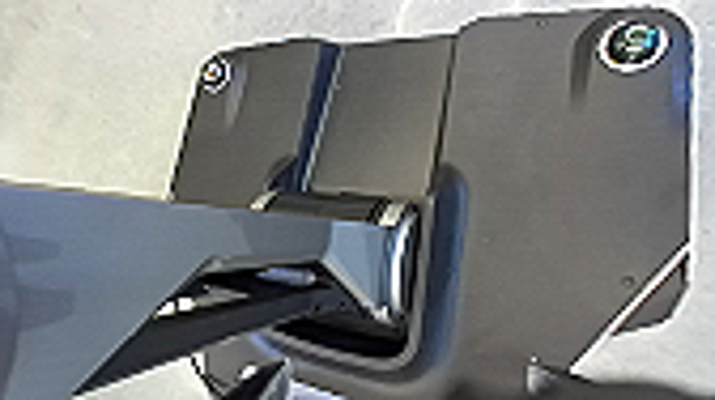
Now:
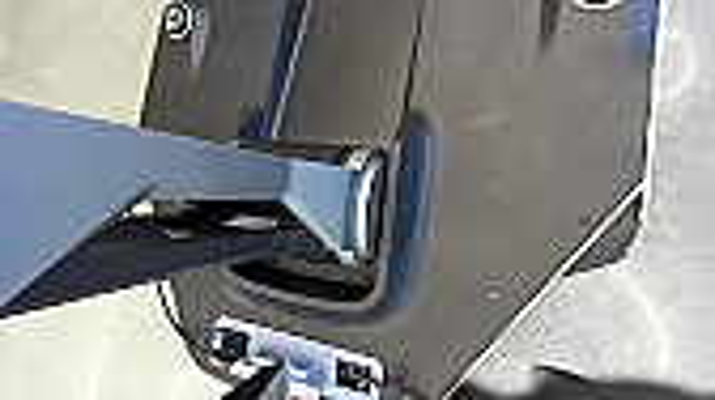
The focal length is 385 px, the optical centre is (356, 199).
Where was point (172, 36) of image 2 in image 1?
[209, 89]
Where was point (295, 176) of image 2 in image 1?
[334, 237]
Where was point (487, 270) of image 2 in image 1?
[526, 330]
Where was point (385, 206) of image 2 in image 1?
[419, 261]
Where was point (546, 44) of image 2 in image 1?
[578, 104]
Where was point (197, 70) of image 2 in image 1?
[232, 121]
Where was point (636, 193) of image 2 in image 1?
[683, 253]
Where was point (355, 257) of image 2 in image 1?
[389, 312]
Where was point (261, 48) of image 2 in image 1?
[295, 103]
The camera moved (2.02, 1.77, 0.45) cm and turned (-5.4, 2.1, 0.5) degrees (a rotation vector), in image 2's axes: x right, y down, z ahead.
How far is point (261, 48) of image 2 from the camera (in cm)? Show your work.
In image 1: (295, 103)
Lens distortion: small
Corrected for the turn = (295, 103) rotated by (5.4, -2.1, -0.5) degrees = (277, 63)
Disparity in x = 277 − 261 = 16 px
Pixels from centre = 277 − 356 = -79 px
Depth = (focal length × move right − pixels from centre × move ahead) ÷ disparity = (385 × 2.02 − (-79) × 0.45) ÷ 16 = (777.7 − (-35.55)) ÷ 16 = 813.25 ÷ 16 = 50.8 cm
